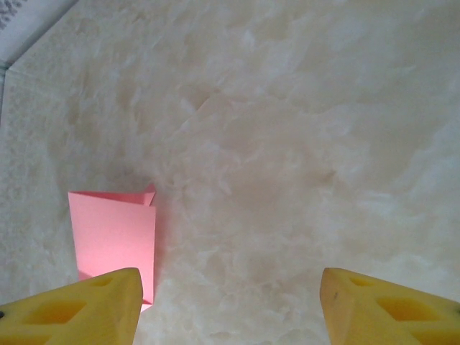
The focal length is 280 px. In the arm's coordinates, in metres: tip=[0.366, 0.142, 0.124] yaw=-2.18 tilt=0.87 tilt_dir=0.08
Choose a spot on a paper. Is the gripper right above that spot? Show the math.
Paper: pixel (113, 233)
Spot straight below the gripper: (336, 255)
Gap right in the image ~ -0.198 m
Gap up in the image ~ 0.013 m
Image right, in the arm's axes = (cos(yaw), sin(yaw)) = (cos(-2.18), sin(-2.18)) = (-0.572, -0.820)
Image up, in the arm's axes = (-sin(yaw), cos(yaw)) = (0.820, -0.572)
Move = gap right * image right + gap up * image up = -0.198 * (-0.572, -0.820) + 0.013 * (0.820, -0.572) = (0.124, 0.155) m
Target = tip + move = (0.366, 0.142) + (0.124, 0.155) = (0.490, 0.297) m
Length of the move = sqrt(0.124**2 + 0.155**2) = 0.198 m
Lined up (within 0.02 m)? 0.198 >= 0.02, so no
